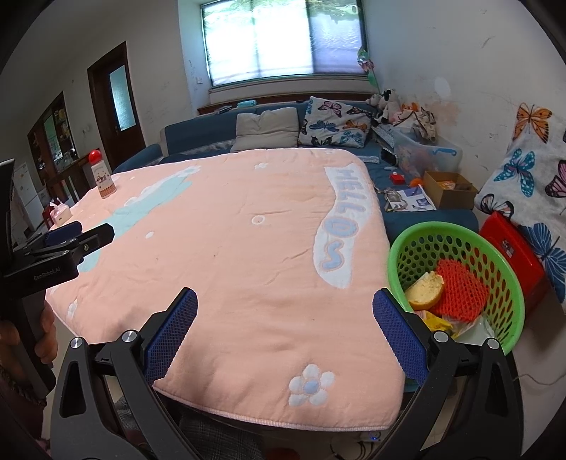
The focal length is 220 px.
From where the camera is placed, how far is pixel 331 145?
1685 mm

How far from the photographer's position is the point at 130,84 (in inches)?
66.33

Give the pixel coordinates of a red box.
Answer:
[513,251]

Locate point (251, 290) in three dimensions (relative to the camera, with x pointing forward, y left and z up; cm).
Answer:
(26.5, 4.3, -7.8)

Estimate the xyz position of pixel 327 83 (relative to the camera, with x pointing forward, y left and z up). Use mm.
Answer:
(2159, -500, 1734)

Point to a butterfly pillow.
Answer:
[530,170]

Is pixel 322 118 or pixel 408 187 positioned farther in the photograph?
pixel 322 118

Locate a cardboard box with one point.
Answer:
(449, 188)

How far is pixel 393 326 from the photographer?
0.271ft

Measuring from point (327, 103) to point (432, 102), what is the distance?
37.07 inches

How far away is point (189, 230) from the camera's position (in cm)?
38.5

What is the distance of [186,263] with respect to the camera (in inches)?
12.33

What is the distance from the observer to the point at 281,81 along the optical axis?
2.205m

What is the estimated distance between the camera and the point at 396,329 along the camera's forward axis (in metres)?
0.080

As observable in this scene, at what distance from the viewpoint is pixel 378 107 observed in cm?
165.5

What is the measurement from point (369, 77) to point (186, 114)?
2016 millimetres

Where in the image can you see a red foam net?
[460,286]

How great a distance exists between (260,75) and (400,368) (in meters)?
3.006

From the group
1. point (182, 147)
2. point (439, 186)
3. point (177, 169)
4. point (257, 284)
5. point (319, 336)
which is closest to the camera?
point (319, 336)

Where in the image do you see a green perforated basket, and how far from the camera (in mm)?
[460,233], 315 mm

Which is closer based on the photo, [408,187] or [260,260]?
[260,260]

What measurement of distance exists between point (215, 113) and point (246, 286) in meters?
2.152
